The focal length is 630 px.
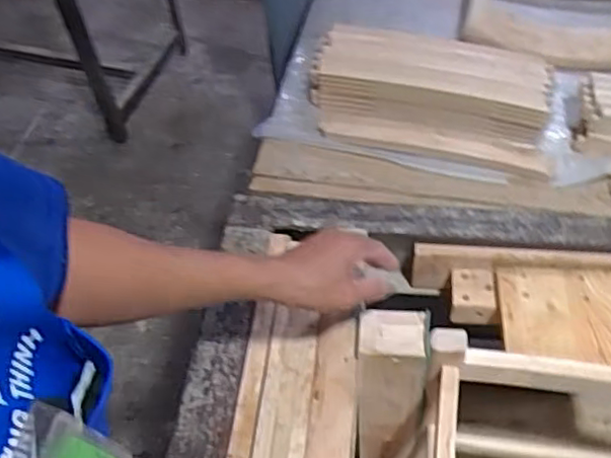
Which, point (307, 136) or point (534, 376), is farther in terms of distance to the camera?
point (307, 136)

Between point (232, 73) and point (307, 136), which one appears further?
point (232, 73)

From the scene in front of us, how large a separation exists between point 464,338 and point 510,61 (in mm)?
550

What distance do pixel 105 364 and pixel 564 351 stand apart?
24.40 inches

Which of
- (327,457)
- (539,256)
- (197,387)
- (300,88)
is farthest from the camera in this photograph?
(300,88)

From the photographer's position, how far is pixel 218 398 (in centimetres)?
71.7

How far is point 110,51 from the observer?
97.10 inches

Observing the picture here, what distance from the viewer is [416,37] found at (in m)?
1.088

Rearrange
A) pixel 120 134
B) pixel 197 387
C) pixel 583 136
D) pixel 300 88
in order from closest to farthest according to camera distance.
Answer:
pixel 197 387 < pixel 583 136 < pixel 300 88 < pixel 120 134

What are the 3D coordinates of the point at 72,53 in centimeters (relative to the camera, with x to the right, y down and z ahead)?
(-79.1, -60.6, 245.4)

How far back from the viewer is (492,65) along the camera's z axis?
1032 millimetres

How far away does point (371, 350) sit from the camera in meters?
0.707

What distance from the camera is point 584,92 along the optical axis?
99.7 cm

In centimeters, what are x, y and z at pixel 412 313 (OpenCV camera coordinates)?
(13.0, 10.2, 74.1)

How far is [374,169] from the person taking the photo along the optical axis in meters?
1.020

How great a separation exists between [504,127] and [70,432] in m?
0.889

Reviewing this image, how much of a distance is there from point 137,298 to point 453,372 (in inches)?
14.78

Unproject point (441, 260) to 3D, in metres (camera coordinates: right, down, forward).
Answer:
(0.193, 0.045, 0.872)

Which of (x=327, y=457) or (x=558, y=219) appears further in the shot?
(x=558, y=219)

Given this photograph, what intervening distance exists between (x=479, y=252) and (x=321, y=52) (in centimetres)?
44.6

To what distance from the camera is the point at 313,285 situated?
2.021ft

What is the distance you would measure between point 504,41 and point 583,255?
503mm

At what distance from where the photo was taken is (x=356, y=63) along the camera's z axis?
1050 mm
